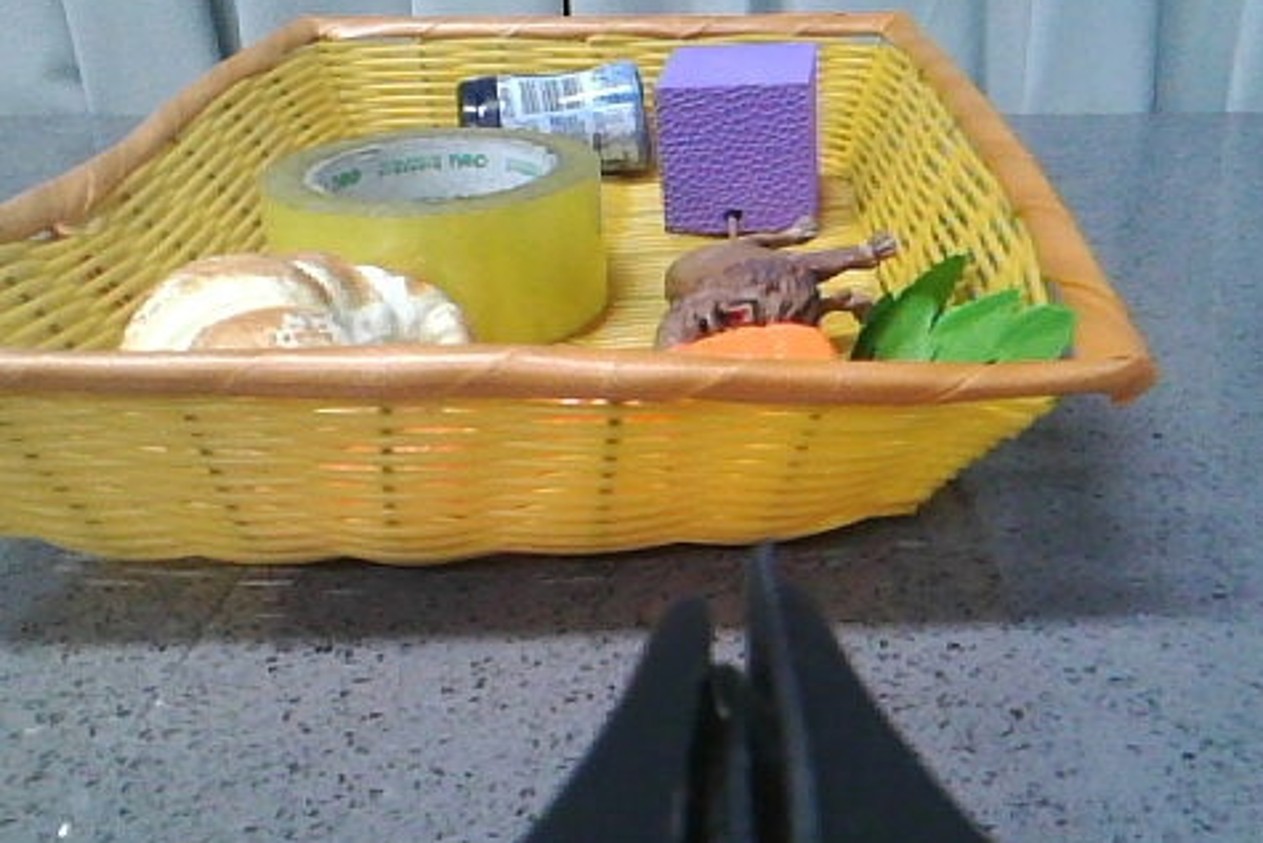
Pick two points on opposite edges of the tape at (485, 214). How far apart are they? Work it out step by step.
True span ≈ 10.4 cm
Edge pixels: (267, 235), (602, 235)
Span in pixels = 602 - 267 = 335 px
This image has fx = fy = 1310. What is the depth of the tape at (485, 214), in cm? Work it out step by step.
Depth = focal length * true span / span in pixels = 1310 * 10.4 / 335 = 40.7 cm
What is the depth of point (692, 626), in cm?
10.5
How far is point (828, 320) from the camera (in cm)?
43.0
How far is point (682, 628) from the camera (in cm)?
10.4
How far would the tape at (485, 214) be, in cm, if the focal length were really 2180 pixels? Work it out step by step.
Depth = focal length * true span / span in pixels = 2180 * 10.4 / 335 = 67.7 cm
